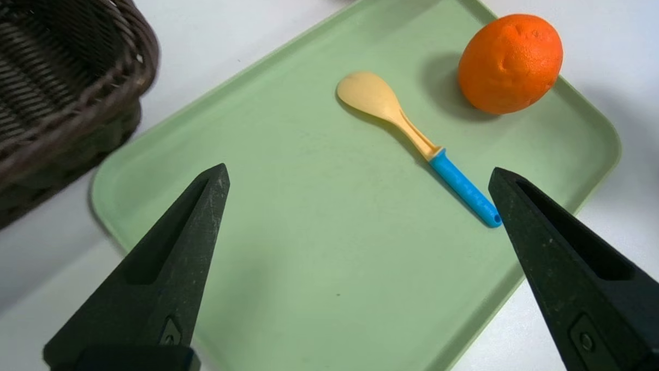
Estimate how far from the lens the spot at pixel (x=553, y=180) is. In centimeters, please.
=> 30.9 cm, roughly.
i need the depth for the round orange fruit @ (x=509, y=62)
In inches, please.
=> Its depth is about 10.3 in.
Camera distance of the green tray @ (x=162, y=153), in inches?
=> Roughly 10.5 in.
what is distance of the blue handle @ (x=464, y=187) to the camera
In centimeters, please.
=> It's roughly 28.4 cm from the lens.
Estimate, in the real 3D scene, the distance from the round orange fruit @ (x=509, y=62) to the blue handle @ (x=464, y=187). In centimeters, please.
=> Close to 9.9 cm.
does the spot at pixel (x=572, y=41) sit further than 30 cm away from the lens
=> Yes.
